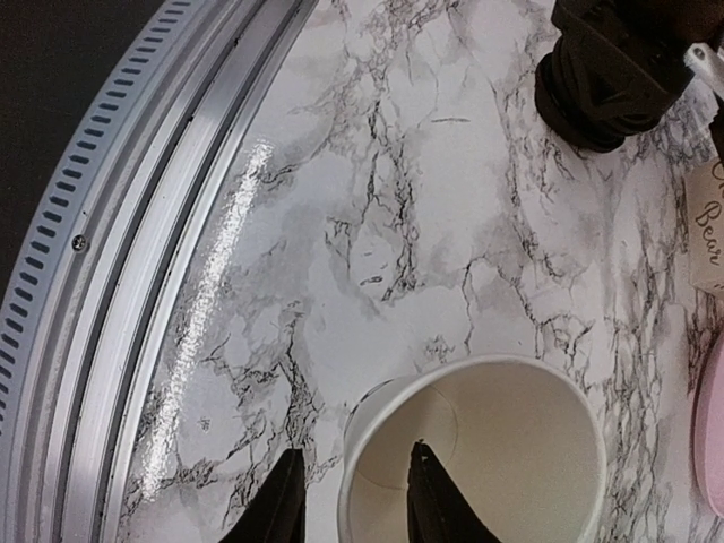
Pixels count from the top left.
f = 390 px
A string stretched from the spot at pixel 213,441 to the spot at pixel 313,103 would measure 21.1 centimeters.
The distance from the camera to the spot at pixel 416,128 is 24.0 centimeters.
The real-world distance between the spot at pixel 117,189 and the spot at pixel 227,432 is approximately 16.0 centimeters.
